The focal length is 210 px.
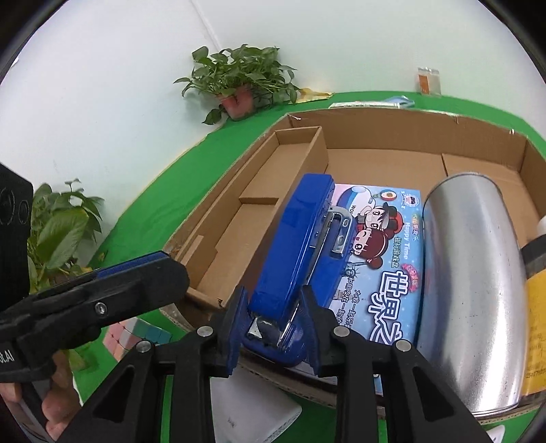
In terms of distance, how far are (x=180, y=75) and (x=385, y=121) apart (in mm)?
827

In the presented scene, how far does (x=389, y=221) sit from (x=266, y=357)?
14.4 centimetres

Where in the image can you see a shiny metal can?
[474,290]

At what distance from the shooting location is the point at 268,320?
117 millimetres

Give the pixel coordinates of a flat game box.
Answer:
(386, 259)

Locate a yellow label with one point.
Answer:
(536, 327)

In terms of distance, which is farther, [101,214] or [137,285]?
[101,214]

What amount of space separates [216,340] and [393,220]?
0.16 meters

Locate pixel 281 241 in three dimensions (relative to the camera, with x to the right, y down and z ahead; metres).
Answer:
(0.005, 0.003, 0.131)

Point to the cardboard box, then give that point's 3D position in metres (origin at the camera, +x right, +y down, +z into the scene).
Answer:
(392, 126), at (0.184, -0.169, 0.252)

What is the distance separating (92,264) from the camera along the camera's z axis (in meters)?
0.46

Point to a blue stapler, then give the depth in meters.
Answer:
(300, 252), 0.123 meters

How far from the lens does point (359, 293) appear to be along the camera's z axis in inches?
5.31

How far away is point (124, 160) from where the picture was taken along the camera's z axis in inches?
21.90

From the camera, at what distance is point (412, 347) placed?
0.06m

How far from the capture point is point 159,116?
61.9cm

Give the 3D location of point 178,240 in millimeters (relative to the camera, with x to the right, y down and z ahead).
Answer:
(-92, 4, 193)

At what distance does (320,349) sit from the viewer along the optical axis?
0.226 ft

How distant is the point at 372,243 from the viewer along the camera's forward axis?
0.16 m

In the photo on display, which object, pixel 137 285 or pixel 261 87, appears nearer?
pixel 137 285

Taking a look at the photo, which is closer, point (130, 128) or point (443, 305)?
point (443, 305)

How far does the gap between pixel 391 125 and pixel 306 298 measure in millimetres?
301
